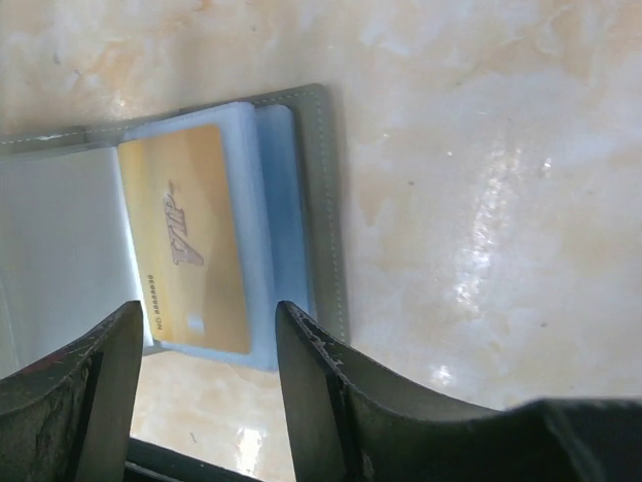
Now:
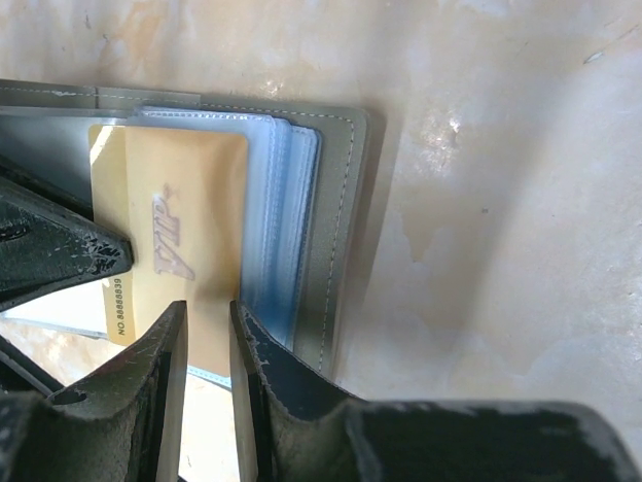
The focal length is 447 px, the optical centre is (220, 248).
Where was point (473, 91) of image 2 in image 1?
[395, 103]
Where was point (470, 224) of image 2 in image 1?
[404, 193]
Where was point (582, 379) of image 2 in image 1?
[484, 284]
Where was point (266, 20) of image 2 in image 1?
[236, 56]
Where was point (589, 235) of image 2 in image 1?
[475, 190]
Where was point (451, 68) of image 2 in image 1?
[378, 88]
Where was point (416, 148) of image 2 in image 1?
[361, 145]
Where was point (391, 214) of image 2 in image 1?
[349, 194]
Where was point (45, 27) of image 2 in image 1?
[5, 63]
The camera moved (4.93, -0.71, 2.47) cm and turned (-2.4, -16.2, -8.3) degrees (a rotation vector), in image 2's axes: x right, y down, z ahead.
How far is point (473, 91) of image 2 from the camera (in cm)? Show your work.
Same point in image 1: (395, 103)
Lens distortion: small
Corrected for the turn = (395, 103) rotated by (2.4, 16.2, 8.3) degrees = (595, 96)
Parallax in x = 595 - 473 = 122 px
Pixels from centre = 595 - 220 = 375 px
Depth = (focal length * move right - pixels from centre * move ahead) / parallax = (447 * 4.93 - 375 * 2.47) / 122 = (2203.71 - 926.25) / 122 = 1277.46 / 122 = 10.5 cm
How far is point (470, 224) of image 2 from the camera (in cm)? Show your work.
Same point in image 1: (404, 193)
Lens distortion: small
Corrected for the turn = (404, 193) rotated by (2.4, 16.2, 8.3) degrees = (587, 205)
Parallax in x = 587 - 470 = 117 px
Pixels from centre = 587 - 220 = 367 px
Depth = (focal length * move right - pixels from centre * move ahead) / parallax = (447 * 4.93 - 367 * 2.47) / 117 = (2203.71 - 906.49) / 117 = 1297.22 / 117 = 11.1 cm
